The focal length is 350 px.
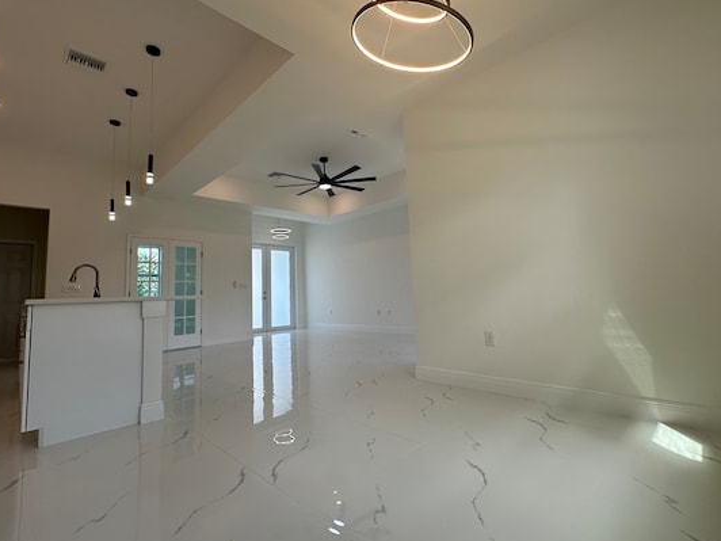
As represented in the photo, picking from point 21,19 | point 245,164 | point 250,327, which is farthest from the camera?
point 250,327

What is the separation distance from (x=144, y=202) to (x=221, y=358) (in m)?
3.12

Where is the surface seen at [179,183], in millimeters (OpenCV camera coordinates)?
(-2886, -1392, 5410)

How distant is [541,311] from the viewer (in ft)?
9.35

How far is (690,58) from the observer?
2.23m

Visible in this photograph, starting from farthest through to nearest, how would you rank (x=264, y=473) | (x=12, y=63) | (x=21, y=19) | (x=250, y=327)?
1. (x=250, y=327)
2. (x=12, y=63)
3. (x=21, y=19)
4. (x=264, y=473)

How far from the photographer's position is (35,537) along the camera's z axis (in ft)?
4.46

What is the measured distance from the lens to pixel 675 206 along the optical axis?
90.9 inches

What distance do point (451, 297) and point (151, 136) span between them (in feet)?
15.3

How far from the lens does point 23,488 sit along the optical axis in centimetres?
171

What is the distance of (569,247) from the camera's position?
8.90ft

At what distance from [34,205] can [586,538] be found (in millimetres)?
6871

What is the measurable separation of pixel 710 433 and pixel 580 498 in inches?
51.0

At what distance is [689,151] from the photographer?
7.39ft

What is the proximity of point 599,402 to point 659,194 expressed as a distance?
150cm

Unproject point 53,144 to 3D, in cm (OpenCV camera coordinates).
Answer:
(-443, -183, 484)

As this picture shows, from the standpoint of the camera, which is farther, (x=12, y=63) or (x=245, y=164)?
(x=245, y=164)

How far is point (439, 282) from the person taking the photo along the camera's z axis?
11.4ft

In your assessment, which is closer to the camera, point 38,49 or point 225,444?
point 225,444

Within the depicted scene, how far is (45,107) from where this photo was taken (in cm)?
392

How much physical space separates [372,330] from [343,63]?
243 inches

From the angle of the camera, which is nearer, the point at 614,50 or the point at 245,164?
the point at 614,50

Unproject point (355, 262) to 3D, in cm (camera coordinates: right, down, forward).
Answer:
(-13, -22, 863)
